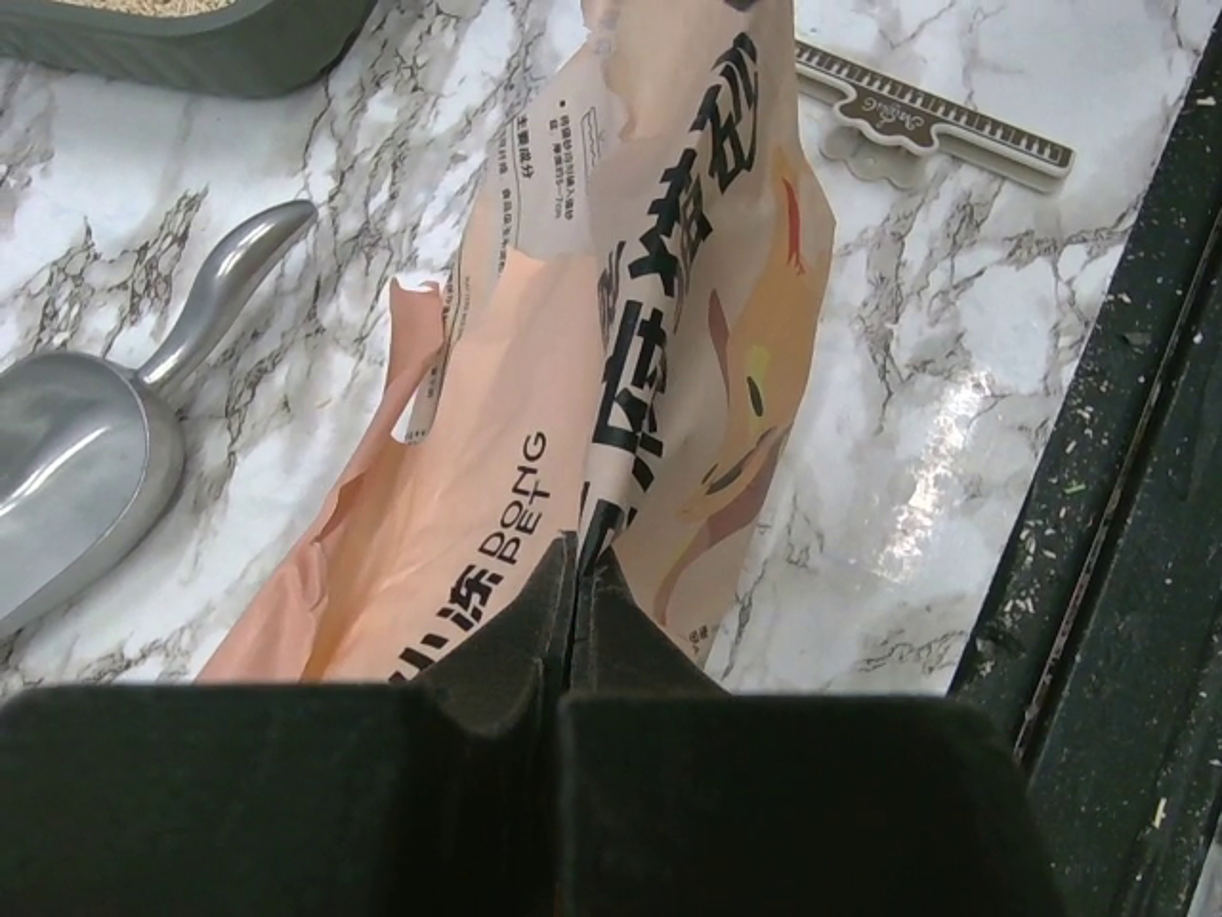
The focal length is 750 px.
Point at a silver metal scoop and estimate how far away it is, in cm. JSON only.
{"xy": [90, 438], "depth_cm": 31.7}
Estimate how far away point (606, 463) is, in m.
0.124
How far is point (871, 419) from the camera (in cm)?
29.7
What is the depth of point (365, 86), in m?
0.344
